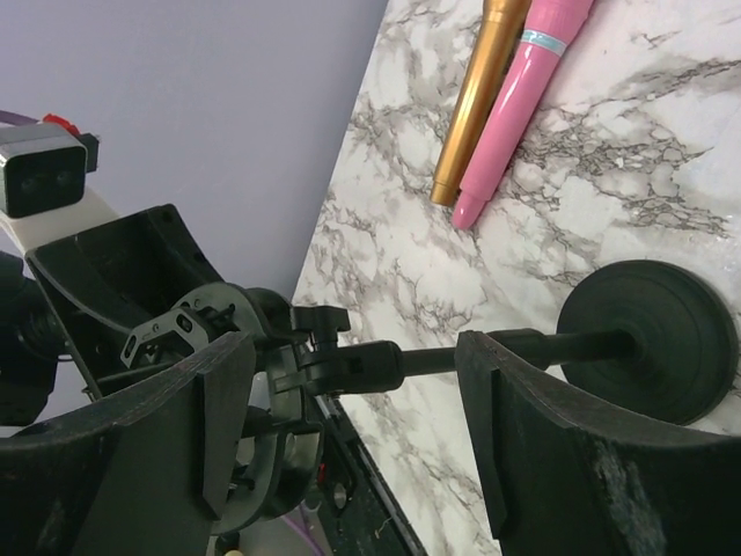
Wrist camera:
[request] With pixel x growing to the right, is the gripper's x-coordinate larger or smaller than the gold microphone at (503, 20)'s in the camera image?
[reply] smaller
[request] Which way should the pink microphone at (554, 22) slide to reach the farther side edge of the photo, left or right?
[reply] left
